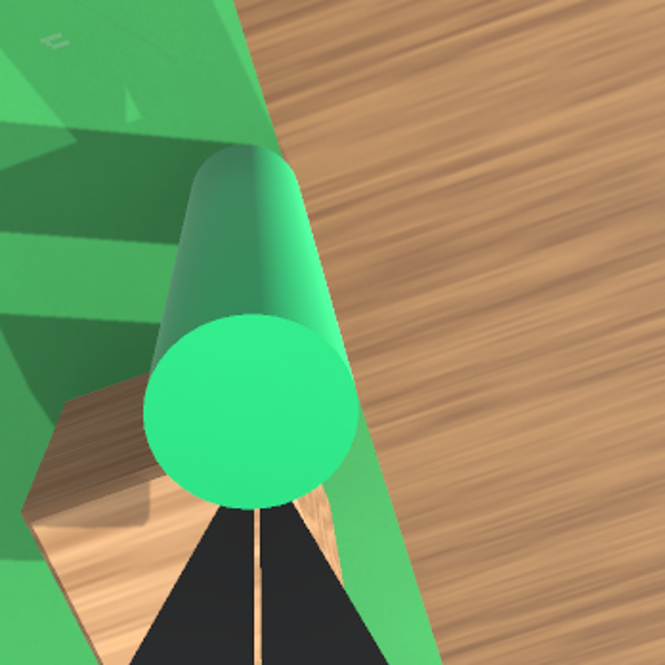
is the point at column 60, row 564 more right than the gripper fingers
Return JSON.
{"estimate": false}

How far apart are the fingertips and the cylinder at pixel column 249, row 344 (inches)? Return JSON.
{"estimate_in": 2.2}

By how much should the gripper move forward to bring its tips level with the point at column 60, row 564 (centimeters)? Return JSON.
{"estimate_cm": 1.0}

